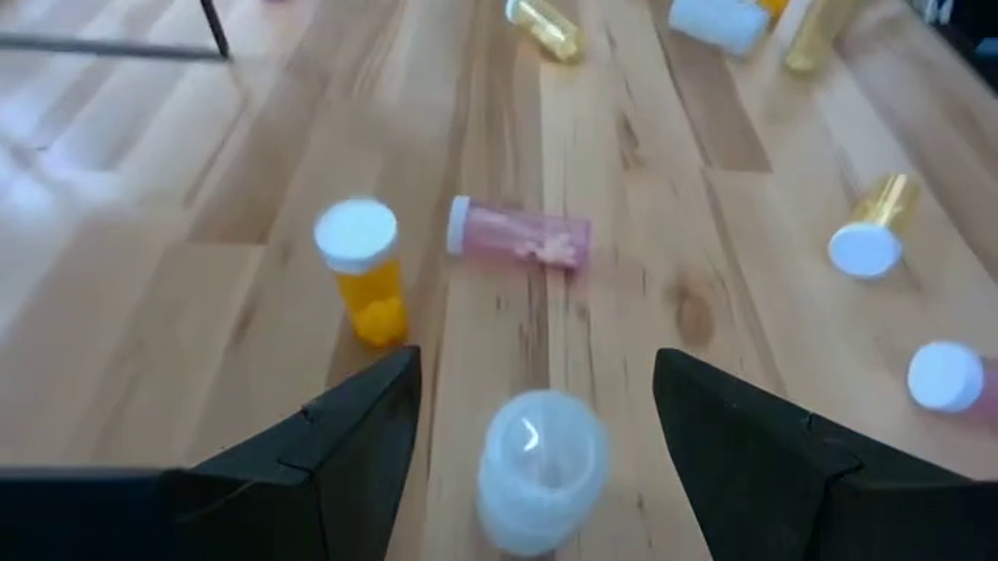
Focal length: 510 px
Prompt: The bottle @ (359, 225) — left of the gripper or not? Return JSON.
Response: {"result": true}

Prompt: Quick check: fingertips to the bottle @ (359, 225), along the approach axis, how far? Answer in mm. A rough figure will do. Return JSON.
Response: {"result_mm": 64}

